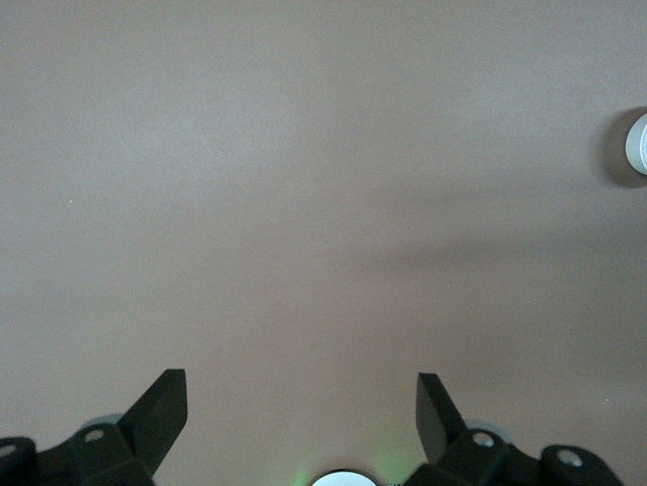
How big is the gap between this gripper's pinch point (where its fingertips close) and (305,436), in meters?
0.595

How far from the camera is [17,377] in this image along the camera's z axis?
2.197 feet

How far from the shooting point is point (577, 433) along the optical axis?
0.689m

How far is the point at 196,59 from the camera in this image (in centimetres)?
57.1

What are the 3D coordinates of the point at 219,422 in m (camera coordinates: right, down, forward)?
(-0.188, 0.309, 0.687)

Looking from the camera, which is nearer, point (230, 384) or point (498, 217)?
point (498, 217)

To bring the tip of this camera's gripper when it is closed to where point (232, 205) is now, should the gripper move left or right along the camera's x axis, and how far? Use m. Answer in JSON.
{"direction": "left", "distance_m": 0.138}

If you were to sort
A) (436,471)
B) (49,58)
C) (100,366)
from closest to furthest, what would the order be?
(436,471)
(49,58)
(100,366)

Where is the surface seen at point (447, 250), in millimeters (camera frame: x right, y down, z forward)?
(193, 5, 626)

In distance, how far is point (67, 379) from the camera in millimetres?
671

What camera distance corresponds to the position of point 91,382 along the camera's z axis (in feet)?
2.205

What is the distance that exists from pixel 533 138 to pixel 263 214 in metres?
0.430

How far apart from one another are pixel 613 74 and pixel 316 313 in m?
0.575

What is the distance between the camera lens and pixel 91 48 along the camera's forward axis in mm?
568

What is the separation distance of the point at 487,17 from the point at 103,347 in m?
0.796

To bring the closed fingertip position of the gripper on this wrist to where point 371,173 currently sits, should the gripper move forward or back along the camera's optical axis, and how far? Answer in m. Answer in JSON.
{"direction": "forward", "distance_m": 0.439}

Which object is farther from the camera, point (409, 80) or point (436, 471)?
point (409, 80)

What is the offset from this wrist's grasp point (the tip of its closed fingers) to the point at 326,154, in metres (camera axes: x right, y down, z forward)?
(0.009, -0.204, 0.433)

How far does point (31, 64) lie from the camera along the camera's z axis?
57.2 centimetres

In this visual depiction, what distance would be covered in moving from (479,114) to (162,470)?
0.812m

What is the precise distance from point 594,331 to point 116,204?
2.654ft

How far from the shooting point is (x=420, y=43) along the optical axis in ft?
1.859

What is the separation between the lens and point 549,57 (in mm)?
570

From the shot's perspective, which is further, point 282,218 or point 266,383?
point 266,383

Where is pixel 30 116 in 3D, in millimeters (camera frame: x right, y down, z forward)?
(-447, -197, 587)

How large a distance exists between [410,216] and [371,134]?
140 mm

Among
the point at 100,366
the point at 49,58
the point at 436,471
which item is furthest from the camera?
the point at 100,366
